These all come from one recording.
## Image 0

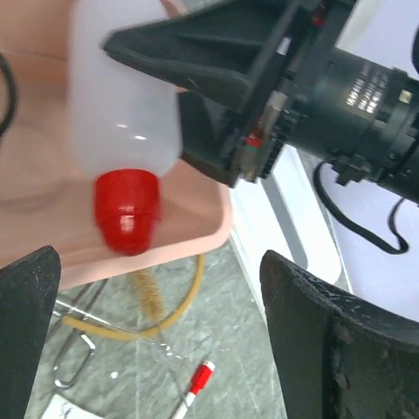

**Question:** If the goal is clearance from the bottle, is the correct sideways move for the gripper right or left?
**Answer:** Right

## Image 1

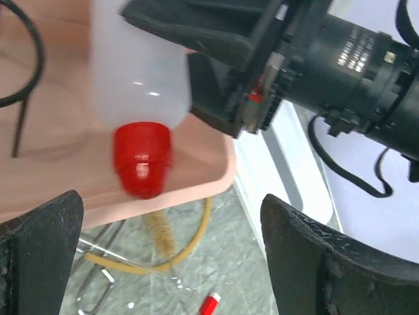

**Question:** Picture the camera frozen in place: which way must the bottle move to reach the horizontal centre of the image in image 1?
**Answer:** Right

